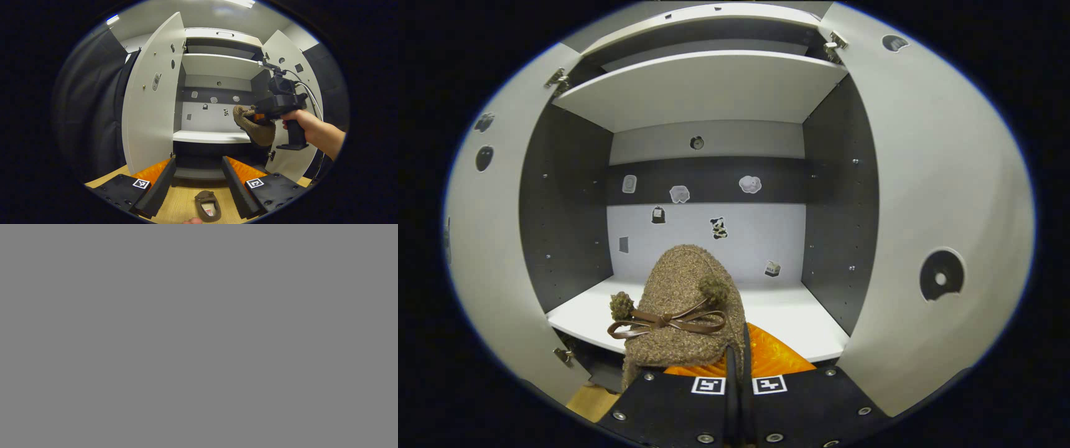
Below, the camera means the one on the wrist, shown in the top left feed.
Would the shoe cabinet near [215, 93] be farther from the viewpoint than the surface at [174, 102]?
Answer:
Yes
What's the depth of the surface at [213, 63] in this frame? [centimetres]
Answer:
52.4
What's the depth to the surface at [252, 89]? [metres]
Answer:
0.635
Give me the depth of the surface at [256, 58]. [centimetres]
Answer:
51.1
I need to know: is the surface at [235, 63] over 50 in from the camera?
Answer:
No
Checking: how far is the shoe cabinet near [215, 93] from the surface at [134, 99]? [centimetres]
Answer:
58.8
